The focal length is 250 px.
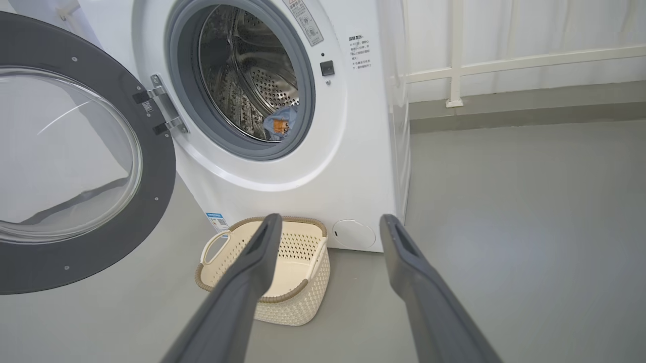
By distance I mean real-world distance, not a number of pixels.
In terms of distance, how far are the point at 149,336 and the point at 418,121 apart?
1.073 m

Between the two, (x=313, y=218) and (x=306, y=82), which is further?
(x=313, y=218)

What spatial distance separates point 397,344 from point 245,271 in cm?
44.9

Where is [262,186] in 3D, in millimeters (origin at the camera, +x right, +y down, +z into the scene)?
(-140, 13, 578)

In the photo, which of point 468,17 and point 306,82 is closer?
point 306,82

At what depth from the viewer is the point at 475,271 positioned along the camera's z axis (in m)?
0.487

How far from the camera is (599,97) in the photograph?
0.805 meters

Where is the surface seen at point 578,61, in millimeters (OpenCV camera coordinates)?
(862, -405, 791)

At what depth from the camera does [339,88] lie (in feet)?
1.322

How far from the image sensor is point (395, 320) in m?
0.449

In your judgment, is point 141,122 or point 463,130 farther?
point 463,130

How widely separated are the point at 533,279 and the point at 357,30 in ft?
1.729

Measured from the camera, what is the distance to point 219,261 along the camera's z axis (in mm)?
570

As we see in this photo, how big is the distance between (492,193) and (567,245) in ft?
0.674

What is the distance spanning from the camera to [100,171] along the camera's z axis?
42.2cm

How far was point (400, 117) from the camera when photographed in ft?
1.710

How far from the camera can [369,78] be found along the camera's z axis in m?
0.369
